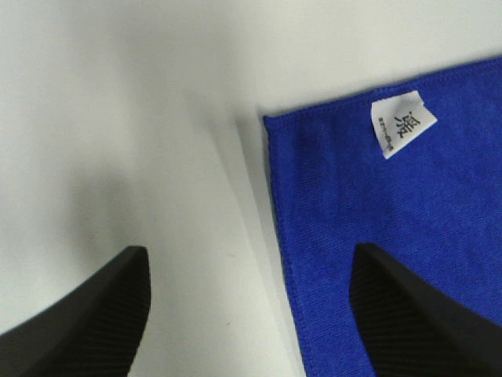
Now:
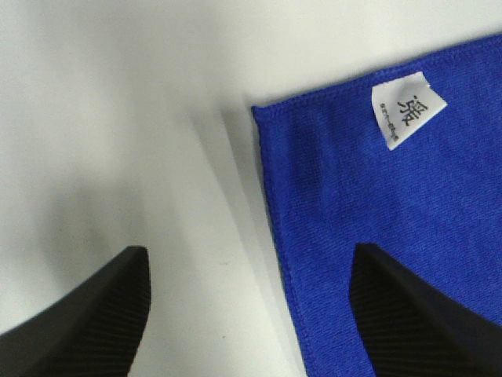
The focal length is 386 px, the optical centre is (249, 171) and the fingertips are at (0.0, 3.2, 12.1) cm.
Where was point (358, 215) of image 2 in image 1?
[355, 217]
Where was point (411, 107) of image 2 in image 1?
[406, 122]
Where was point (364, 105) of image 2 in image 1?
[364, 118]
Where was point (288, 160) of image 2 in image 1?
[293, 165]
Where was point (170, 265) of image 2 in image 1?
[181, 255]
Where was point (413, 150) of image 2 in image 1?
[408, 160]
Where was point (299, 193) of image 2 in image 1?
[302, 195]
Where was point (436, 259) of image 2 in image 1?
[427, 261]
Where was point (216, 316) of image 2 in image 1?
[222, 304]
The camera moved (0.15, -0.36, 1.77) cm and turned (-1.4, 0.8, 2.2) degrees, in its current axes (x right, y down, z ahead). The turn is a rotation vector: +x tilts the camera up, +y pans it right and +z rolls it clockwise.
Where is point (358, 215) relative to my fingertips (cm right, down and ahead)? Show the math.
In image 1: (355, 217)
Lens distortion: small
Without the rotation = (355, 217) rotated by (1.4, -0.8, -2.2) degrees = (350, 203)
Parallax in y = 203 - 215 = -12 px
Pixels from centre = 203 - 171 = 32 px
Depth = (focal length · move down - pixels from centre · move ahead) / parallax = (386 · (-0.36) - 32 · 1.77) / (-12) = (-138.96 - 56.64) / (-12) = -195.6 / (-12) = 16.3 cm
Right of the camera = (x - centre x) · depth / focal length = (358 - 249) · 16.3 / 386 = 4.6 cm
Down from the camera = (y - centre y) · depth / focal length = (215 - 171) · 16.3 / 386 = 1.9 cm
From the fingertips = (right, down, depth) - fingertips = (4.6, 1.9, 16.3) - (0.0, 3.2, 12.1) = (4.6, -1.3, 4.2) cm
Would the fingertips close on that exact spot? no
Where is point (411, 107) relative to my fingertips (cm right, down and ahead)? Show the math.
In image 1: (406, 122)
Lens distortion: small
Without the rotation = (406, 122) rotated by (1.4, -0.8, -2.2) degrees = (398, 107)
Parallax in x = 398 - 411 = -13 px
Pixels from centre = 398 - 249 = 149 px
Depth = (focal length · move right - pixels from centre · move ahead) / parallax = (386 · 0.15 - 149 · 1.77) / (-13) = (57.9 - 263.73) / (-13) = -205.83 / (-13) = 15.8 cm
Right of the camera = (x - centre x) · depth / focal length = (411 - 249) · 15.8 / 386 = 6.6 cm
Down from the camera = (y - centre y) · depth / focal length = (107 - 171) · 15.8 / 386 = -2.6 cm
From the fingertips = (right, down, depth) - fingertips = (6.6, -2.6, 15.8) - (0.0, 3.2, 12.1) = (6.6, -5.8, 3.7) cm
Would the fingertips close on that exact spot? no
